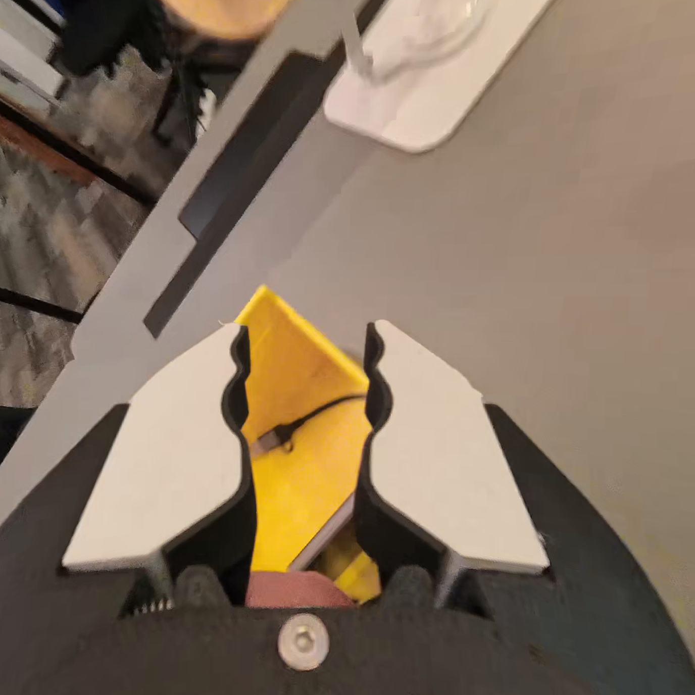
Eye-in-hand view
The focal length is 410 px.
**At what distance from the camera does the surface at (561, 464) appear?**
Approximately 10.2 inches.

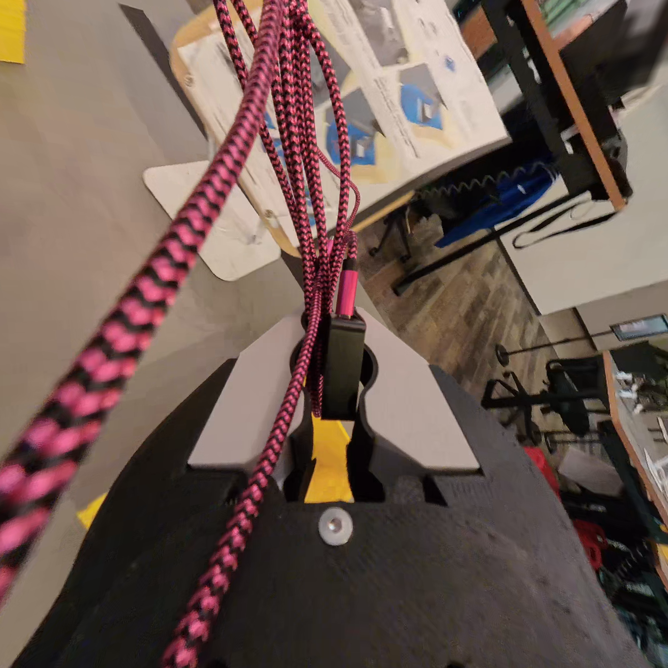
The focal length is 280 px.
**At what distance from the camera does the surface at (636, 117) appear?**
Approximately 110.5 inches.

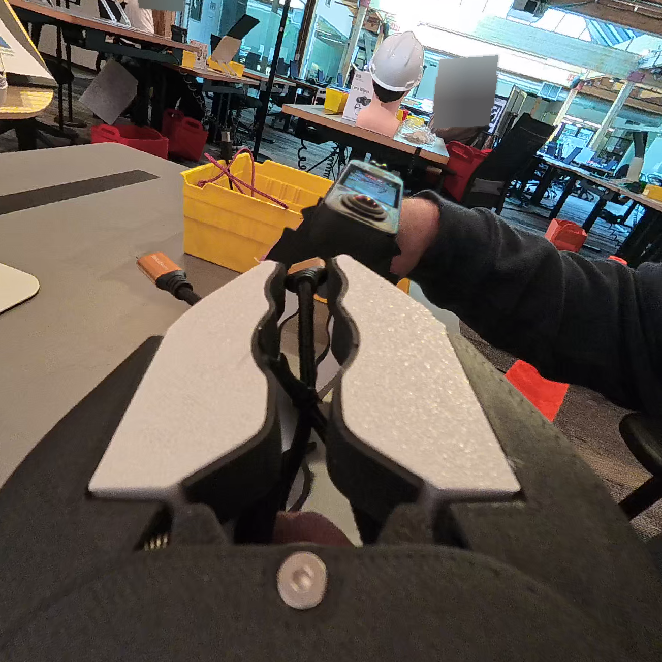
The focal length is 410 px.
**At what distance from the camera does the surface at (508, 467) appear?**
Approximately 2.7 inches.

